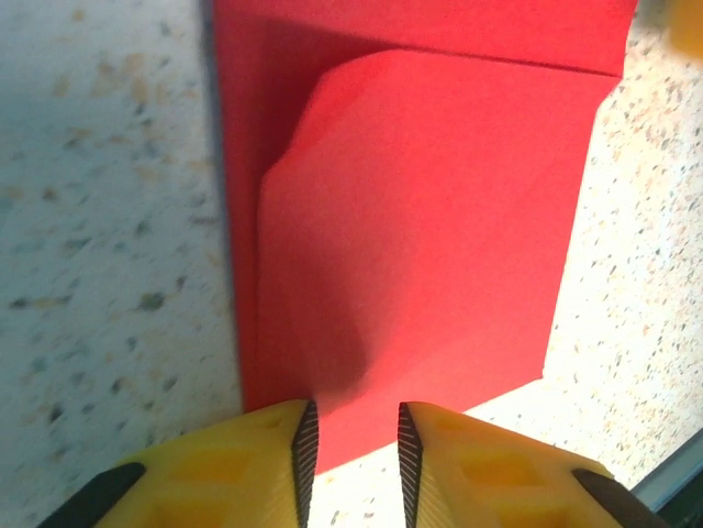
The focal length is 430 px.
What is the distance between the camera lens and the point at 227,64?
62 mm

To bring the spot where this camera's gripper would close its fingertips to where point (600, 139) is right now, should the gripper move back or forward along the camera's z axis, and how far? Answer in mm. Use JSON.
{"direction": "forward", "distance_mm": 19}

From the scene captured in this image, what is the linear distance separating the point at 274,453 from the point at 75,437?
0.034 metres

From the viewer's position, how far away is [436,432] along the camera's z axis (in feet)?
0.240

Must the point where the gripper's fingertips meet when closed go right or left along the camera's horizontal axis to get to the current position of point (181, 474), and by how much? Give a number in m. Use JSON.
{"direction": "left", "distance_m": 0.026}

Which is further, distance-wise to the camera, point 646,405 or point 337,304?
point 646,405

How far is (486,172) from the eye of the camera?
9.4 cm

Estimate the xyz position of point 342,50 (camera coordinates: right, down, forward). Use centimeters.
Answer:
(-0.2, -3.4, 6.9)

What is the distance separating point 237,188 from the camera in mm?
69

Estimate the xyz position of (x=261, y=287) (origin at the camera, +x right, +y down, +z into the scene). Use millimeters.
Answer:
(-16, 4, 76)

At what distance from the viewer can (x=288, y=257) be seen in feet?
0.252

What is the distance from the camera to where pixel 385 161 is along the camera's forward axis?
0.080m

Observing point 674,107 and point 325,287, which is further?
point 674,107

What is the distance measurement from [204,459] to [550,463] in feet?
0.176

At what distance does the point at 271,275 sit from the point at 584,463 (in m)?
0.058

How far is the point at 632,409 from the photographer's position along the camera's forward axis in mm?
185

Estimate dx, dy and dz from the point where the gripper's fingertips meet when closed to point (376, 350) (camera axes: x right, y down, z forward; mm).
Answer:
(4, -15, 3)

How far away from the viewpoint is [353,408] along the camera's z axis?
0.098 m

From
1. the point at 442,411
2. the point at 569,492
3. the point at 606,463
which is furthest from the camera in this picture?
the point at 606,463

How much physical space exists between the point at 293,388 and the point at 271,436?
0.053 feet

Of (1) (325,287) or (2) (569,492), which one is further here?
(1) (325,287)

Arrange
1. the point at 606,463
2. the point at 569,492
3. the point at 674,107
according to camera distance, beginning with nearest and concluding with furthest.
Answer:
the point at 569,492
the point at 674,107
the point at 606,463

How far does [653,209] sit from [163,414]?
0.152 metres

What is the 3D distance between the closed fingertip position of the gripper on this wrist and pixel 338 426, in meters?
0.007

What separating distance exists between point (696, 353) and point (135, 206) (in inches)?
9.69

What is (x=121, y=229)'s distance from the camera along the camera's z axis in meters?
0.064

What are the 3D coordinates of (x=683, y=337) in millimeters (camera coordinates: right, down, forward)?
(147, 33, 187)
